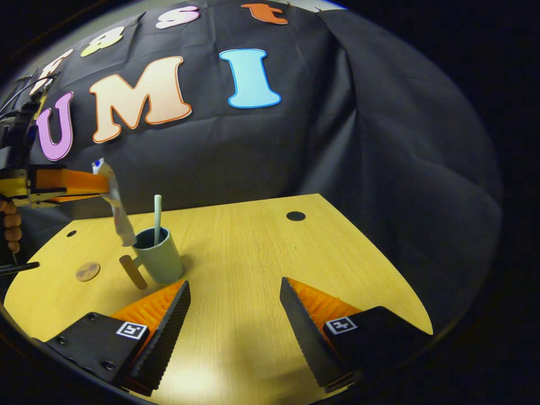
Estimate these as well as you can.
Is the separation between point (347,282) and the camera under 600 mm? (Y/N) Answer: Y
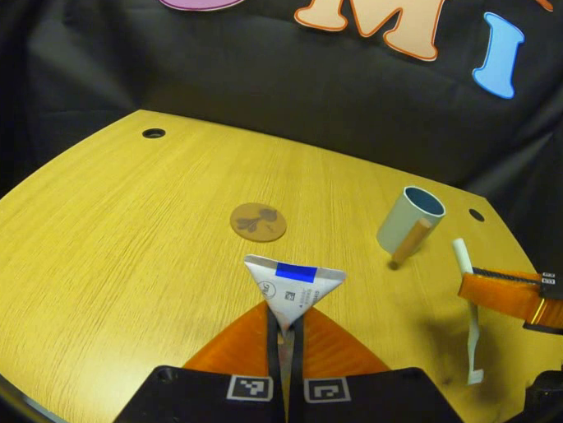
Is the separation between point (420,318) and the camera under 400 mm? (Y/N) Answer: Y
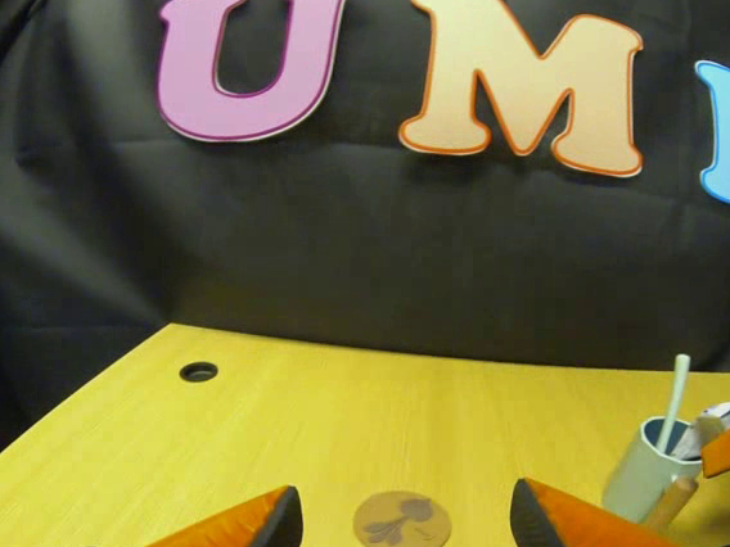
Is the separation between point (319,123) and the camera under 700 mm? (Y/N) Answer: Y
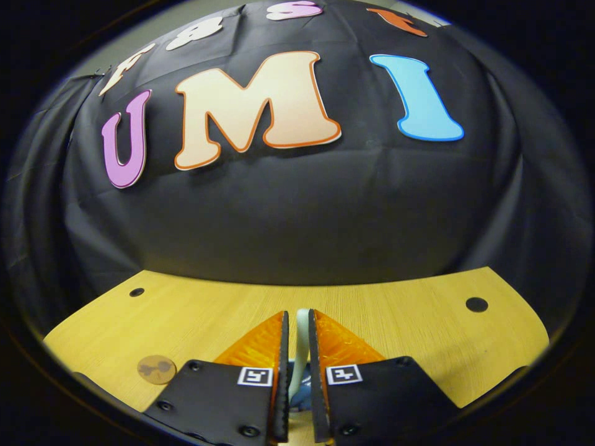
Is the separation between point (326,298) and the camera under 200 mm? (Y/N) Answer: N
